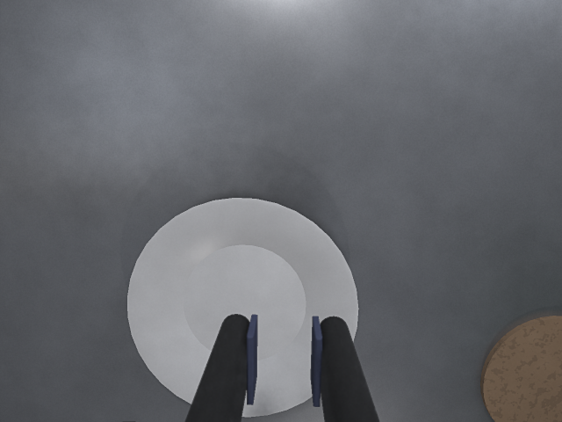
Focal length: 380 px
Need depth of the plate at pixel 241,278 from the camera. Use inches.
9.8 inches.

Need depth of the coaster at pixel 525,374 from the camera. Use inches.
10.0 inches.

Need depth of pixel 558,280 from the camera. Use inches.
9.8 inches.

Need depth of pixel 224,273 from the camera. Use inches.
9.8 inches.

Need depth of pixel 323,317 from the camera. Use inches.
9.6 inches.

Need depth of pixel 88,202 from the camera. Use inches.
9.7 inches.

